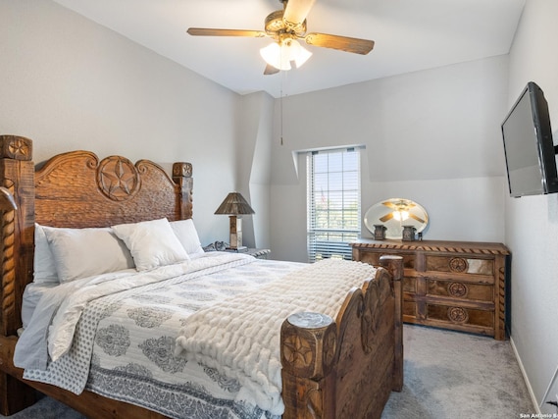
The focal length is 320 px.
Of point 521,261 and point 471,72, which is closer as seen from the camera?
point 521,261

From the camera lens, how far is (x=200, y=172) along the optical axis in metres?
3.67

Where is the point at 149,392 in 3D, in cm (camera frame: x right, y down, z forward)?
(-55, 78, 139)

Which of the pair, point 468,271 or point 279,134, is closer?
point 468,271

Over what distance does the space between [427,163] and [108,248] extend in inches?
127

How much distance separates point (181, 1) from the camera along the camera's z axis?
231cm

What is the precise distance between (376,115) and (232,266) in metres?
2.39

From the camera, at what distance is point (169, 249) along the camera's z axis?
251cm

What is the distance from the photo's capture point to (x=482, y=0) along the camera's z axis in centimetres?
219

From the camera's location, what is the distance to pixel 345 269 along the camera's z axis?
210 centimetres

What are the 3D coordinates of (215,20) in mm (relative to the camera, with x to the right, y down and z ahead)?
(-492, -1470, 2517)

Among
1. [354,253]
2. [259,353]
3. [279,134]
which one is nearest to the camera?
[259,353]

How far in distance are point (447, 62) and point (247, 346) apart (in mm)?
3334

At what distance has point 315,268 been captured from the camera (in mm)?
2168

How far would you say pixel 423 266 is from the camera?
10.5ft

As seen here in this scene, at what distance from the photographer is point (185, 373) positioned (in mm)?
1297

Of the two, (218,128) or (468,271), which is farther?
(218,128)

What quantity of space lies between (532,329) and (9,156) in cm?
342

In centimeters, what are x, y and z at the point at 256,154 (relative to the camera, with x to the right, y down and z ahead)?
(-29, -71, 419)

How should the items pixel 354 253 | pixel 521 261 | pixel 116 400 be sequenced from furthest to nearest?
pixel 354 253 → pixel 521 261 → pixel 116 400

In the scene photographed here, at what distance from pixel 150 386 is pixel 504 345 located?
289 centimetres

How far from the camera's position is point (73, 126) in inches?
98.5

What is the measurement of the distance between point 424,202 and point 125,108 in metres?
3.22
